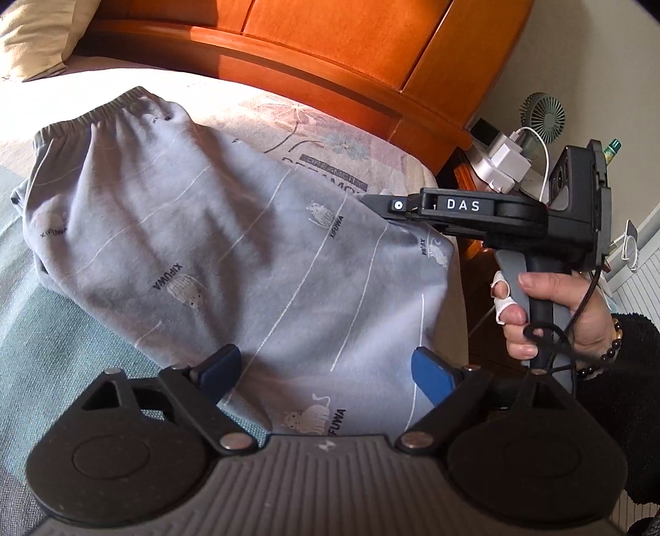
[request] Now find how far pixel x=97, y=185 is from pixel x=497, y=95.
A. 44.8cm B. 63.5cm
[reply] B. 63.5cm
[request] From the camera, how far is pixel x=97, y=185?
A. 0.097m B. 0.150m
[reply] B. 0.150m
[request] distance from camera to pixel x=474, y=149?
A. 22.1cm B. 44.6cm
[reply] B. 44.6cm
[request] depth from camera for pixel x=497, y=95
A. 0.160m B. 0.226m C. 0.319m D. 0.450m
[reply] D. 0.450m
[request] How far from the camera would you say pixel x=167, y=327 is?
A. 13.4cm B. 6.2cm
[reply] A. 13.4cm
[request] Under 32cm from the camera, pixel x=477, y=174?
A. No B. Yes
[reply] A. No
